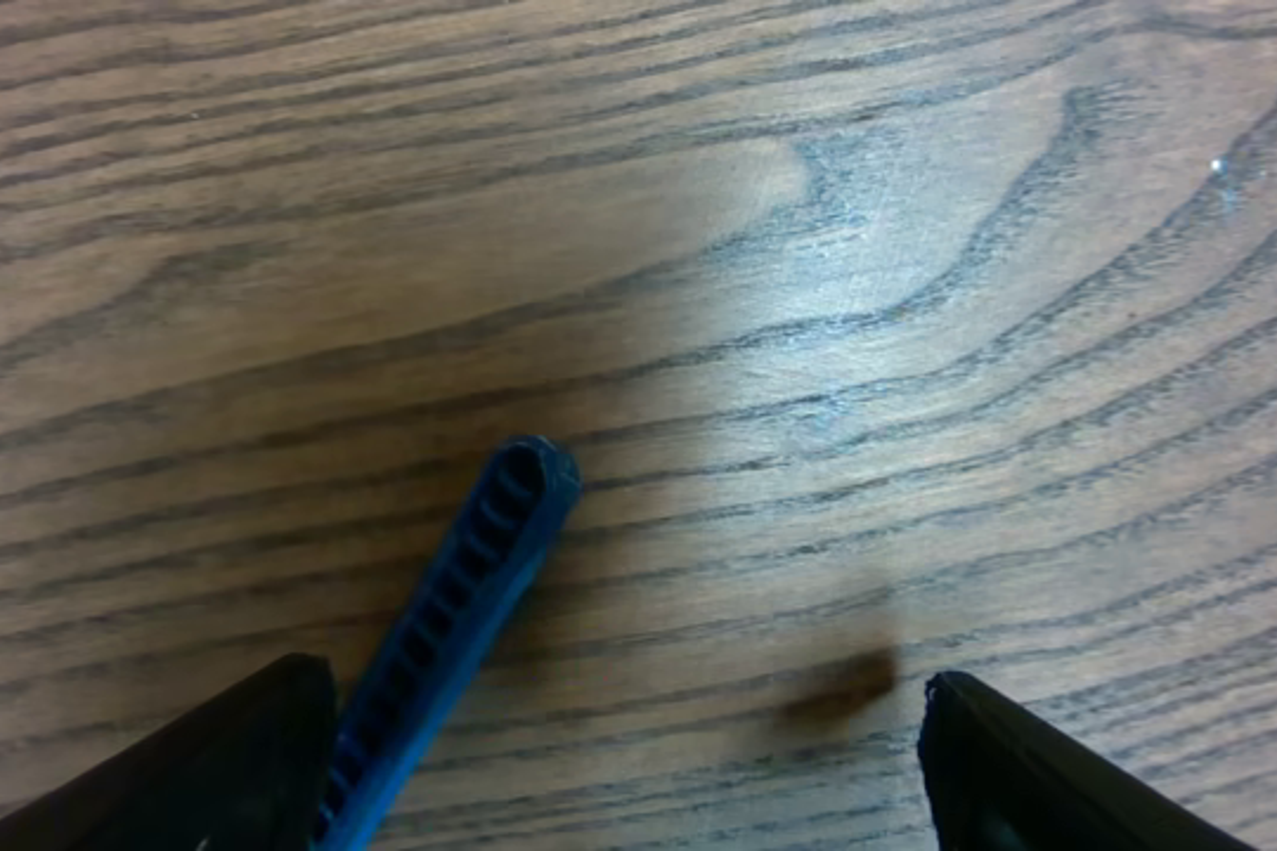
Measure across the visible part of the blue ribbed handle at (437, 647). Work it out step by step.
Real span ≈ 1.1 cm
Endpoints: (398, 625), (476, 670)
Span in pixels = sqrt((476 - 398)^2 + (670 - 625)^2) = 90 px
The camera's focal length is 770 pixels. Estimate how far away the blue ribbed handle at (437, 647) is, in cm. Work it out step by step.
Depth = focal length * real span / span in pixels = 770 * 1.1 / 90 = 9.4 cm
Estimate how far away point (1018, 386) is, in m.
0.10
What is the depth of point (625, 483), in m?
0.10
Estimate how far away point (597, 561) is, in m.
0.11
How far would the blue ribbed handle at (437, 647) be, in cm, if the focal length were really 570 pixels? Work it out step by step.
Depth = focal length * real span / span in pixels = 570 * 1.1 / 90 = 7.0 cm
